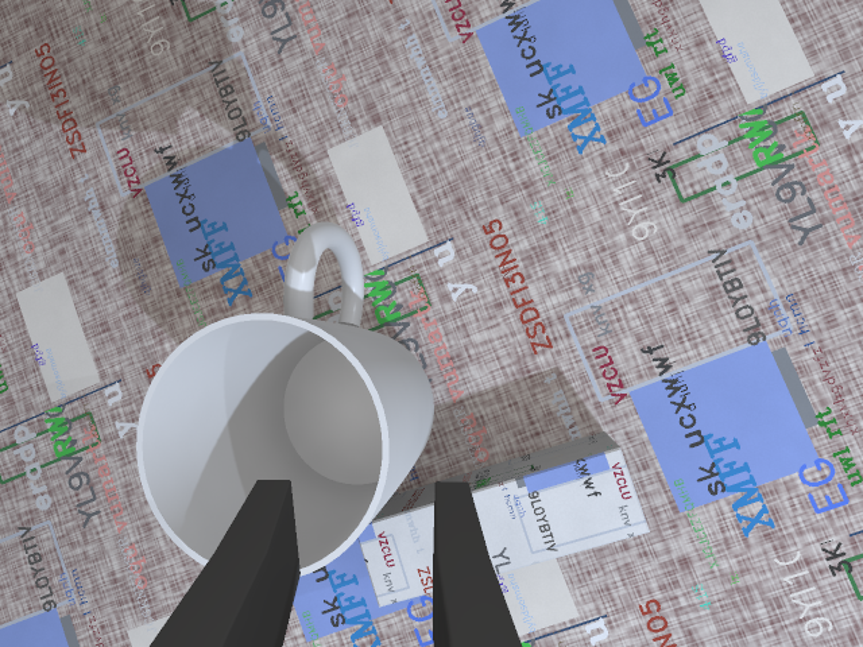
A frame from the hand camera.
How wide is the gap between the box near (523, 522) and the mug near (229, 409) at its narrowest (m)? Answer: 0.005 m
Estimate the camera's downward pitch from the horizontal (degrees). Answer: 81 deg
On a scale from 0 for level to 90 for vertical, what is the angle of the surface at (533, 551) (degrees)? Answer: 0 deg
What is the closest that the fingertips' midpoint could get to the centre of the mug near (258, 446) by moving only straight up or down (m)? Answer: 0.052 m
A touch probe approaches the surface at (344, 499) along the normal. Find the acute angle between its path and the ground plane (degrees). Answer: 2 deg
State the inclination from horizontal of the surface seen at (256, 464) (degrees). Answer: 89 deg
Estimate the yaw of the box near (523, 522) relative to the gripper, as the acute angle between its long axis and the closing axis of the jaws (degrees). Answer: 19 deg
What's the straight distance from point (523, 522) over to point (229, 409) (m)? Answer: 0.128 m
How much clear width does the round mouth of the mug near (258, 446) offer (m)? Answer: 0.078 m
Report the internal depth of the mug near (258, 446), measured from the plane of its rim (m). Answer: 0.108 m
